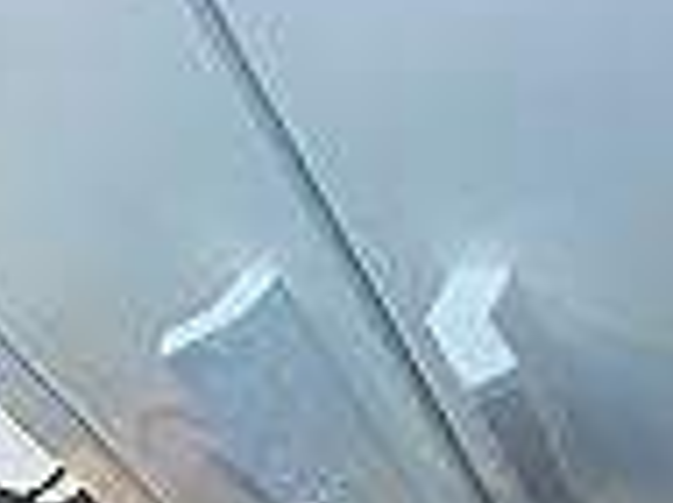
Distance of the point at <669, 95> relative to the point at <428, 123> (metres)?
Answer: 0.04 meters.
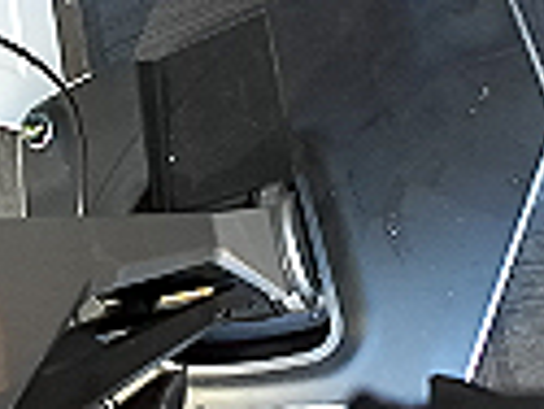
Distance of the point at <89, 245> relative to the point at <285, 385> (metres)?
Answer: 0.32 meters.
